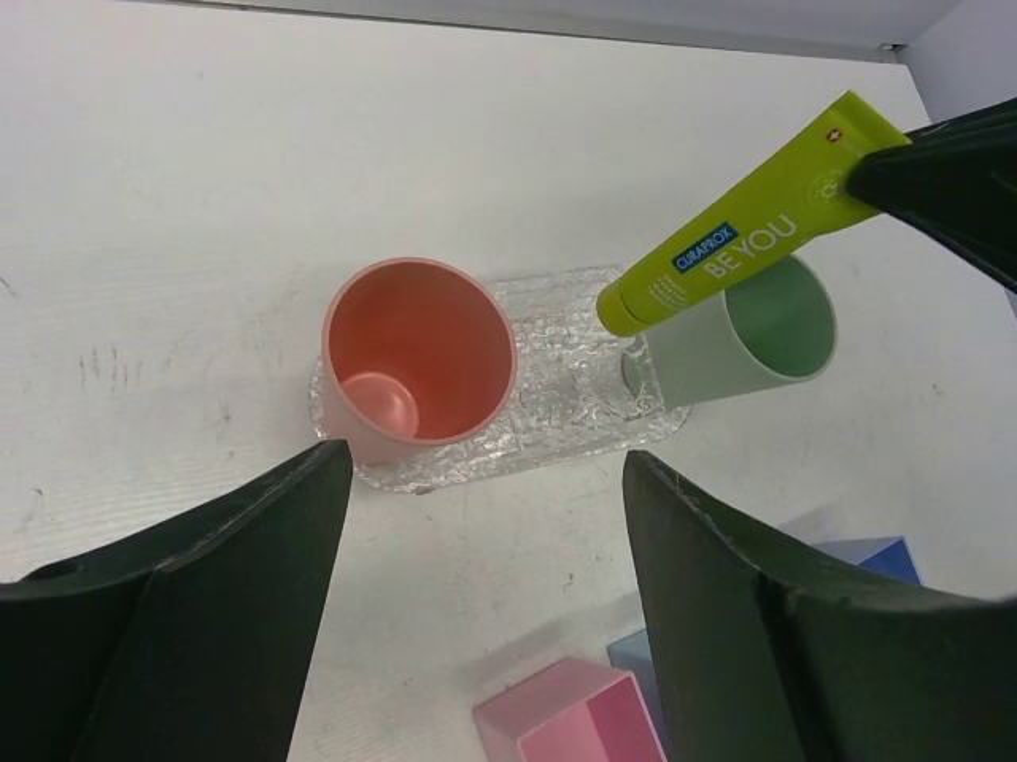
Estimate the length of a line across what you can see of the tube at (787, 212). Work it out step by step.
Real size ≈ 12.4 cm
Endpoints: (641, 331), (893, 127)
Size in pixels = sqrt((893 - 641)^2 + (331 - 127)^2) = 324 px
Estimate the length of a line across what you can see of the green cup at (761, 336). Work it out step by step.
Real size ≈ 11.7 cm
Endpoints: (661, 389), (830, 301)
Size in pixels = sqrt((830 - 661)^2 + (389 - 301)^2) = 191 px
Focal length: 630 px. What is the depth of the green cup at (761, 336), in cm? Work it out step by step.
Depth = focal length * real size / size in pixels = 630 * 11.7 / 191 = 38.6 cm
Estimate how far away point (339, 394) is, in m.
0.254
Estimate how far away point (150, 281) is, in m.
0.362
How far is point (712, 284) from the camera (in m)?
0.255
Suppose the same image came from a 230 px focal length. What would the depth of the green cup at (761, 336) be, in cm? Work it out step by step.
Depth = focal length * real size / size in pixels = 230 * 11.7 / 191 = 14.1 cm
